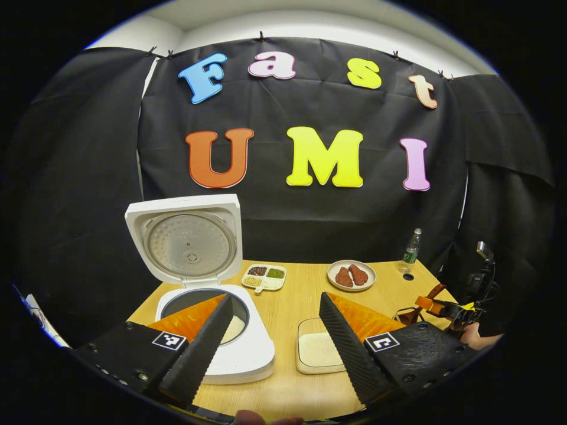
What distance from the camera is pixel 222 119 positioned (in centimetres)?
69.4

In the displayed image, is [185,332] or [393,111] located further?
[393,111]

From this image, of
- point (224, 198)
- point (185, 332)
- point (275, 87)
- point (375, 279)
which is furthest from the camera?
point (275, 87)

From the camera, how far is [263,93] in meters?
0.663

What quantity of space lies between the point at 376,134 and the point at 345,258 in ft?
2.189

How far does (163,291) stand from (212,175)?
56.4 centimetres

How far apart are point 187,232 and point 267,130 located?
59.4 cm

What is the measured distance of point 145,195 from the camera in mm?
739

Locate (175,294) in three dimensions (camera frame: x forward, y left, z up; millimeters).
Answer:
(343, 251, -215)

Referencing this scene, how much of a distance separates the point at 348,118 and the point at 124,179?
1026mm

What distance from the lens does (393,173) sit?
0.723m

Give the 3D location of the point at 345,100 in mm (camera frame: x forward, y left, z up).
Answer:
(648, -267, 556)

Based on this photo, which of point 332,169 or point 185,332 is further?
point 332,169

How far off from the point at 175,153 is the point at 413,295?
45.58 inches

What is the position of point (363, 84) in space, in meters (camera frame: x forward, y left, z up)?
(0.601, -0.361, 0.661)

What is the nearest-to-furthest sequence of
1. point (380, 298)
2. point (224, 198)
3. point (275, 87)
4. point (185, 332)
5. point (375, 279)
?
point (185, 332)
point (224, 198)
point (380, 298)
point (375, 279)
point (275, 87)

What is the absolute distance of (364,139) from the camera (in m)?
0.699

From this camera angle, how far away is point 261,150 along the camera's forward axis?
2.421 feet

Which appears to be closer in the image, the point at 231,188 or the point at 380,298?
the point at 380,298

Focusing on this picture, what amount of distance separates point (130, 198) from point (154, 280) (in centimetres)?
49.9

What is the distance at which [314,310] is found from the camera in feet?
1.560

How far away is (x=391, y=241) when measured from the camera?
82.0cm

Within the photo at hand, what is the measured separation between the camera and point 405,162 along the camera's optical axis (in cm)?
69.9
